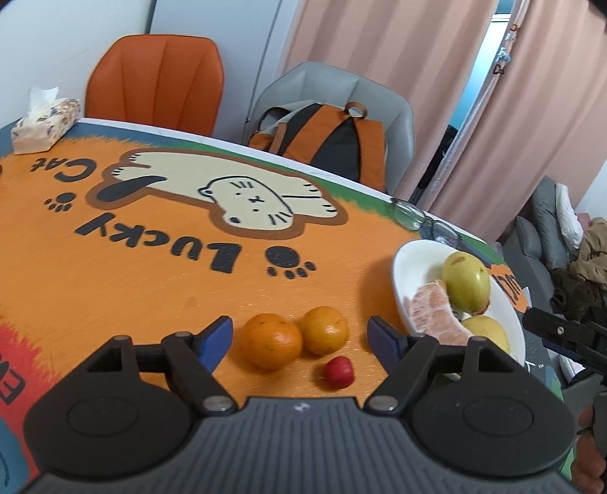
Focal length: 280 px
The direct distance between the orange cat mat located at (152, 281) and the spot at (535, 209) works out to 227cm.
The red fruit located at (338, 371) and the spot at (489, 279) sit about 22cm from each other.
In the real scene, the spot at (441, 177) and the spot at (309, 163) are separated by 121cm, point to point.
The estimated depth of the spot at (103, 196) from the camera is 27cm.
